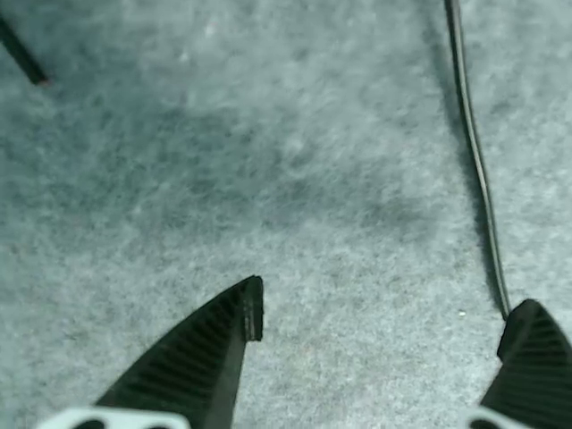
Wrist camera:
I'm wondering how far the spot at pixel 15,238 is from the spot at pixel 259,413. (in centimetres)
10.9 centimetres.
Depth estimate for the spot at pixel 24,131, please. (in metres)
0.121 metres.
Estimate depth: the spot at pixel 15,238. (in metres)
0.133 metres.
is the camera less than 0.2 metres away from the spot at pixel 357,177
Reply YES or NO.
YES.
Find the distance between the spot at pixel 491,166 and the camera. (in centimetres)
12.5 centimetres.
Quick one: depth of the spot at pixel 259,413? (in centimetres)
16.0 centimetres.
